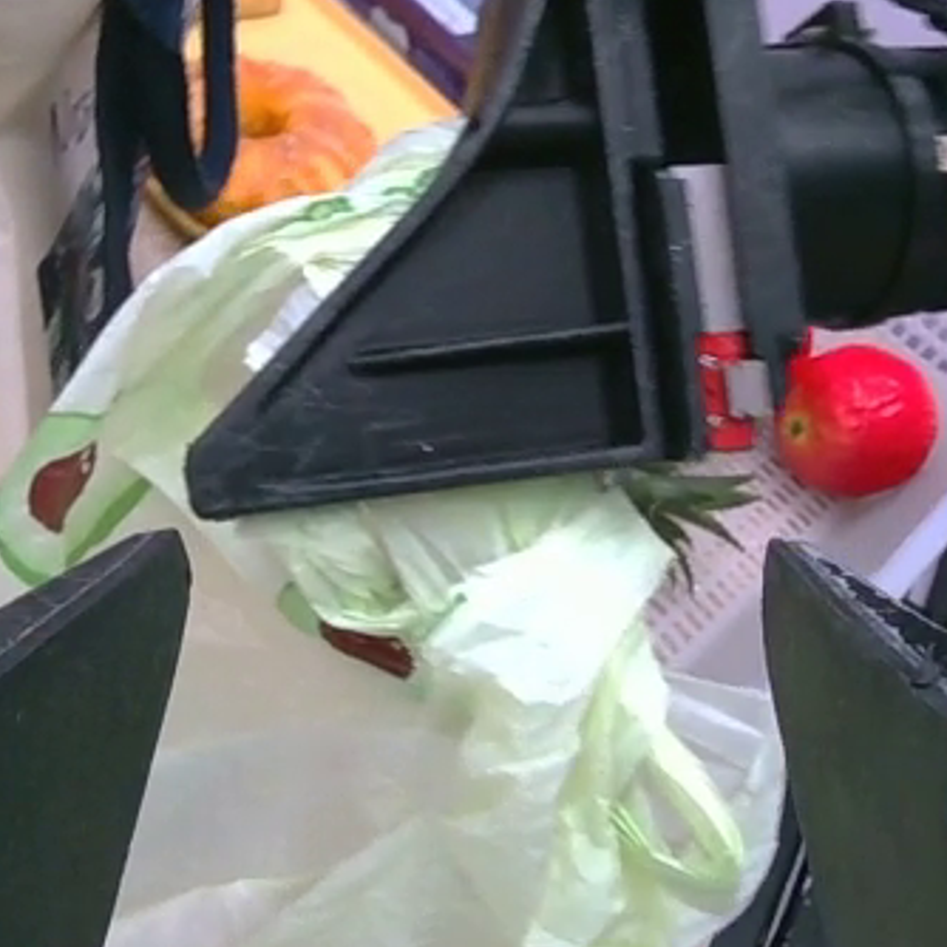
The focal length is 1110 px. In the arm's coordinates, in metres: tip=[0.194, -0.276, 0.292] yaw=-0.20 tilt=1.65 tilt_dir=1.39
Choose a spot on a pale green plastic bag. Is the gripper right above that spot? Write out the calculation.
Pale green plastic bag: pixel (486, 852)
Where the gripper would land: (339, 862)
Error right in the picture: about 0.020 m
Error up in the picture: about -0.009 m
Picture right, in the arm's axes = (cos(yaw), sin(yaw)) = (cos(-0.20), sin(-0.20)) = (0.980, -0.199)
Picture up, in the arm's axes = (-sin(yaw), cos(yaw)) = (0.199, 0.980)
Move = error right * picture right + error up * picture up = 0.020 * (0.980, -0.199) + (-0.009) * (0.199, 0.980) = (0.018, -0.013) m
New position = tip + move = (0.194, -0.276) + (0.018, -0.013) = (0.212, -0.289) m
Distance to move = sqrt(0.018^2 + (-0.013)^2) = 0.022 m
Lined up (within 0.02 m)? 0.022 >= 0.02, so no
